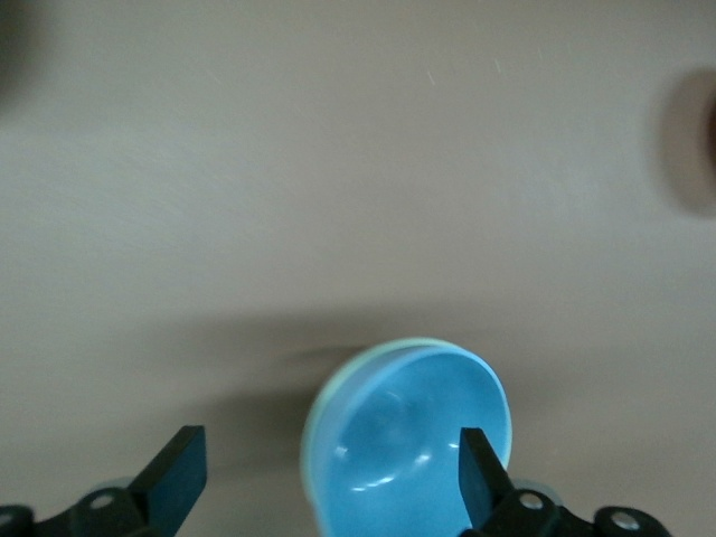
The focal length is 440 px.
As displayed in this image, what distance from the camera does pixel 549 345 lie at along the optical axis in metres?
0.350

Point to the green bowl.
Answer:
(316, 406)

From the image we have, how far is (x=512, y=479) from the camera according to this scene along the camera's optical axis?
1.126 ft

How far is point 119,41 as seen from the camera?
26.0 cm

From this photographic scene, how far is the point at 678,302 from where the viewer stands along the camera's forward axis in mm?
384

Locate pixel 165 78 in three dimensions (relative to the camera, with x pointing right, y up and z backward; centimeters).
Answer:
(-12.3, 12.1, -26.8)

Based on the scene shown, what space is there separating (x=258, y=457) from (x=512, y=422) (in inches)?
7.74

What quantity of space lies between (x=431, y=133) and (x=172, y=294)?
0.210 metres

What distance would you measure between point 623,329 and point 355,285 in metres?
0.241

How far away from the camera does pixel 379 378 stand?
9.21 inches

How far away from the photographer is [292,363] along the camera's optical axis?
0.295 meters

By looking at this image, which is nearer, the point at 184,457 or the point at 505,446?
the point at 184,457

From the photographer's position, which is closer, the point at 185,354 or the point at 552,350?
the point at 185,354

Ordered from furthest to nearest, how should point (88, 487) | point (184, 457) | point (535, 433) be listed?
point (535, 433) → point (88, 487) → point (184, 457)

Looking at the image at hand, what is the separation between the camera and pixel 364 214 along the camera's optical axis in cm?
30.5

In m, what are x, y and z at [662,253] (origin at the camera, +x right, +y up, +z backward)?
(0.265, 0.018, -0.378)

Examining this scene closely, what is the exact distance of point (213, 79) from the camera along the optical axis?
0.276 meters

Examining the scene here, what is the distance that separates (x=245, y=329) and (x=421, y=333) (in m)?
0.125
